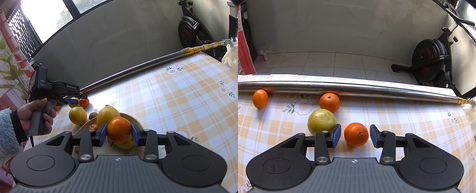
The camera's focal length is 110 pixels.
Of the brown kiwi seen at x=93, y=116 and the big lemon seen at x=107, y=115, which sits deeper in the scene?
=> The brown kiwi
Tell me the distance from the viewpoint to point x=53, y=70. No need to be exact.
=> 1465 millimetres
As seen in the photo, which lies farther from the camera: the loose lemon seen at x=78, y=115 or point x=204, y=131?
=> The loose lemon seen at x=78, y=115
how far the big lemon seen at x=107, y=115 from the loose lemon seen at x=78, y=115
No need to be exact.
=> 128 millimetres
